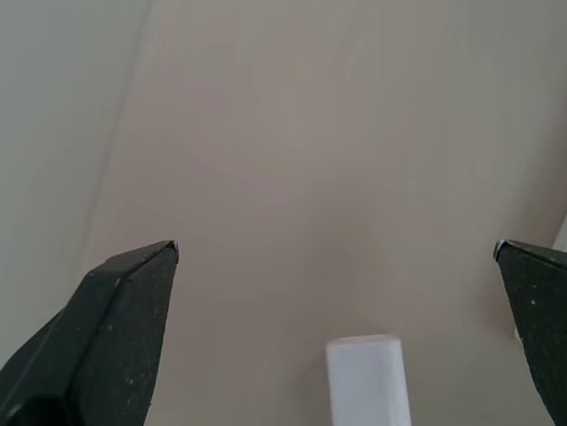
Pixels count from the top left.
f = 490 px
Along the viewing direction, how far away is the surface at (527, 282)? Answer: The camera is 9.0 cm from the surface at (527, 282).
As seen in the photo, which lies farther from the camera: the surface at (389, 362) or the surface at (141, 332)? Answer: The surface at (389, 362), it's more distant.
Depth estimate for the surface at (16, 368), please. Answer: The camera is 6.2 cm from the surface at (16, 368).
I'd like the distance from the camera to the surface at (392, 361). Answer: Looks like 12.8 cm.
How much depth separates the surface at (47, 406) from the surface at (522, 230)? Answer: My estimate is 9.9 cm.
